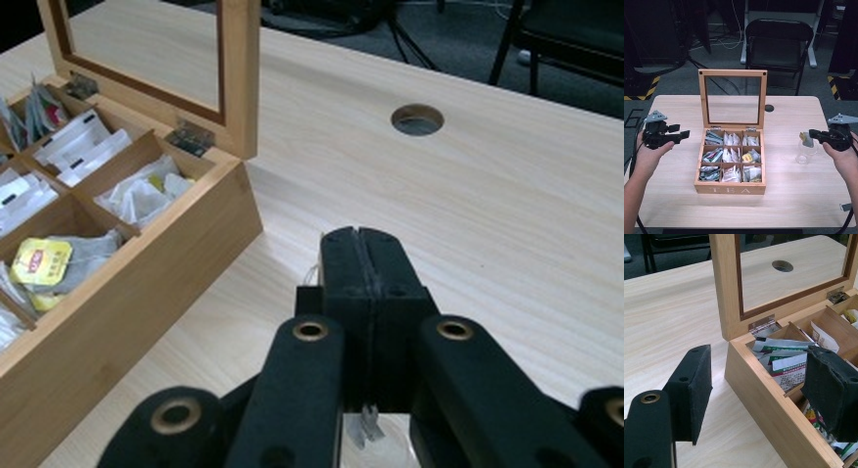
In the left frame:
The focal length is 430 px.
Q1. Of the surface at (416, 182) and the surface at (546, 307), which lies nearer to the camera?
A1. the surface at (546, 307)

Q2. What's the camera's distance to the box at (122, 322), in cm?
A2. 25 centimeters

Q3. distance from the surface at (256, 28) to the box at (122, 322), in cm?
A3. 19 centimeters

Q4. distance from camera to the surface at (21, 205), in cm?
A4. 29 centimeters

